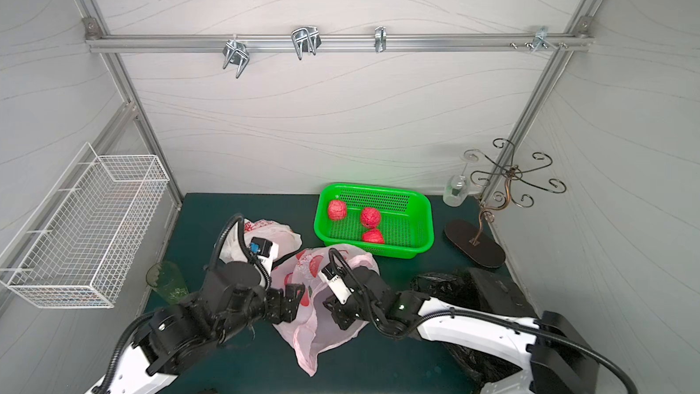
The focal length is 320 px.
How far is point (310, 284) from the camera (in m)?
0.84
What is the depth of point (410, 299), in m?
0.61
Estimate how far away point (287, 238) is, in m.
1.02
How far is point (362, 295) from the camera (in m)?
0.61
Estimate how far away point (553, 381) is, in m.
0.42
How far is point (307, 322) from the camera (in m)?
0.77
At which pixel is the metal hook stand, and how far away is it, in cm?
(513, 175), 85.8 cm
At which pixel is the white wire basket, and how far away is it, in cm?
(109, 203), 77.9 cm
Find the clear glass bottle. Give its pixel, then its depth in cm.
(456, 191), 97.8 cm
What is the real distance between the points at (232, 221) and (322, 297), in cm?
44.4
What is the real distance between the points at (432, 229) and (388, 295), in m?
0.46
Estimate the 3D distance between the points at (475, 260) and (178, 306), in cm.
90.6
